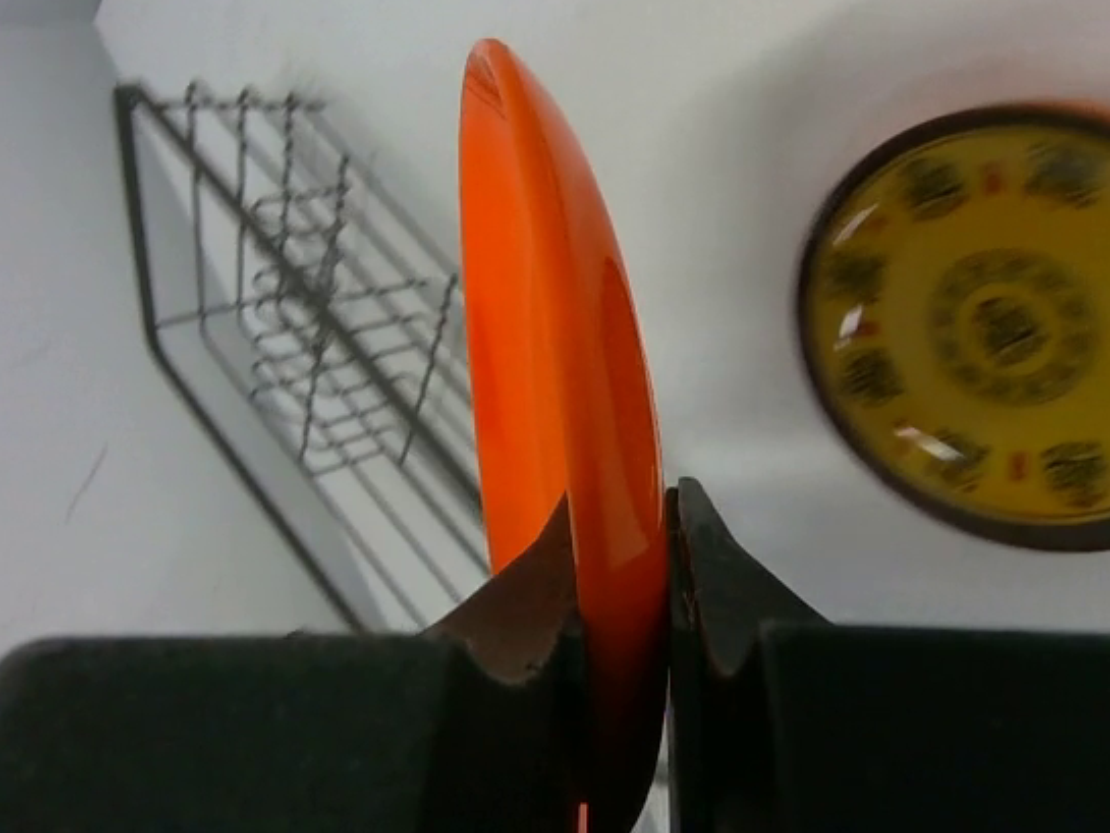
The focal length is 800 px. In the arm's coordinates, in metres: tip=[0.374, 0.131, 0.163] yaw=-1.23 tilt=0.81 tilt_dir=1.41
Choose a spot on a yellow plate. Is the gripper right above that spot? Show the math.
Yellow plate: pixel (1039, 306)
Going straight down, the gripper lands at: (974, 264)
Gap right in the image ≈ 0.022 m
Gap up in the image ≈ -0.009 m
Image right, in the arm's axes = (cos(yaw), sin(yaw)) = (cos(-1.23), sin(-1.23)) = (0.334, -0.942)
Image up, in the arm's axes = (-sin(yaw), cos(yaw)) = (0.942, 0.334)
Move = gap right * image right + gap up * image up = 0.022 * (0.334, -0.942) + (-0.009) * (0.942, 0.334) = (-0.001, -0.024) m
Target = tip + move = (0.374, 0.131) + (-0.001, -0.024) = (0.373, 0.107) m
Distance to move = sqrt((-0.001)^2 + (-0.024)^2) = 0.024 m
Lined up (within 0.02 m)? 0.024 >= 0.02, so no
